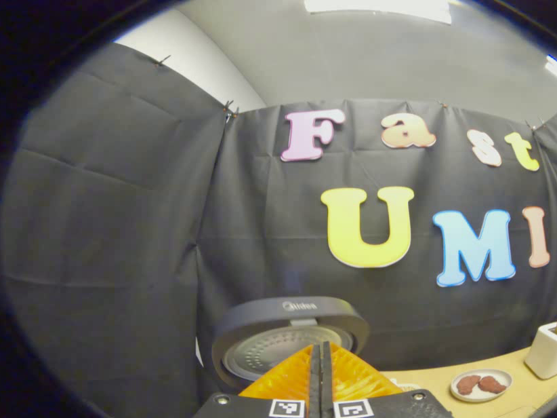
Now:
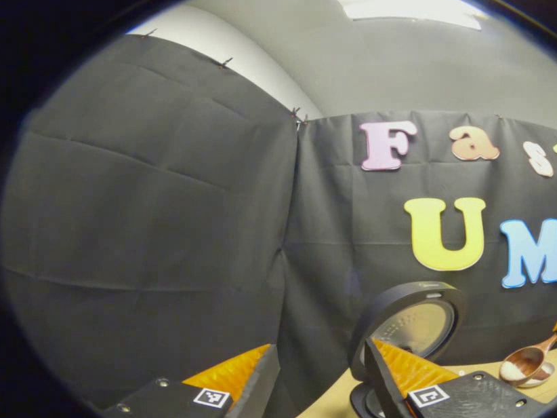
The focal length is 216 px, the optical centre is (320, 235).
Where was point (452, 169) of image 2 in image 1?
[379, 157]
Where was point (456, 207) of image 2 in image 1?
[379, 198]
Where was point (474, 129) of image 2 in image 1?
[410, 117]
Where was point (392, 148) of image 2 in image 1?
[315, 137]
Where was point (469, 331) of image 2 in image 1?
[399, 335]
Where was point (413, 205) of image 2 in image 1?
[330, 196]
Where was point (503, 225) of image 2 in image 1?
[437, 217]
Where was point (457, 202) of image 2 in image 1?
[381, 192]
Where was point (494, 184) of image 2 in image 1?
[427, 173]
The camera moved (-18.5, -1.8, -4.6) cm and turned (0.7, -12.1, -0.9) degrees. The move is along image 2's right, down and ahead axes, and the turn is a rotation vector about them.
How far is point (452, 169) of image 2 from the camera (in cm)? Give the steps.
Same point in image 1: (379, 157)
Lens distortion: too large to triangulate
Depth ≈ 84.3 cm
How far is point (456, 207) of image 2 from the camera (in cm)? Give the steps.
Same point in image 1: (379, 198)
Lens distortion: too large to triangulate
Depth ≈ 78.8 cm
